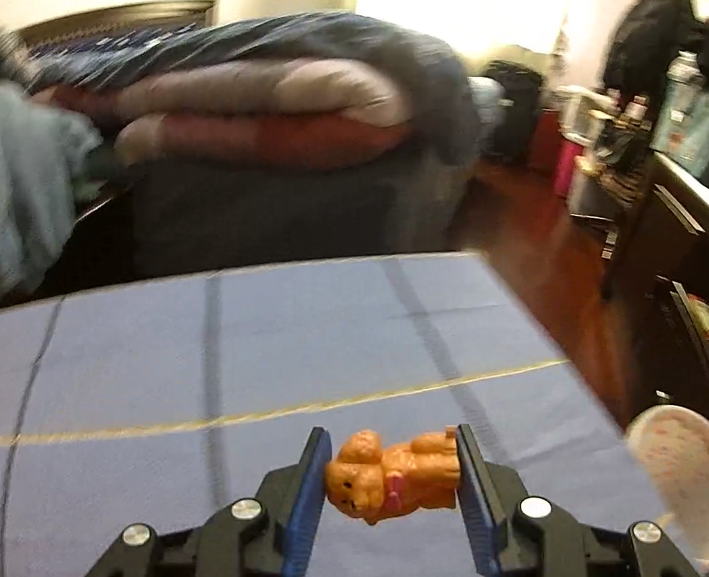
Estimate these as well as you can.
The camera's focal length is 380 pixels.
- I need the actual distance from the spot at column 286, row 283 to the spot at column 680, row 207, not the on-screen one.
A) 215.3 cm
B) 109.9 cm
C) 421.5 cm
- B
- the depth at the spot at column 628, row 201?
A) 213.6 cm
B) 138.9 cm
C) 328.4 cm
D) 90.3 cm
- B
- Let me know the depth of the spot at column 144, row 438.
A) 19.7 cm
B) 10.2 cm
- A
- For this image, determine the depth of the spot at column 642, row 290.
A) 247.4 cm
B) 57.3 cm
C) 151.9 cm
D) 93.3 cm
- D
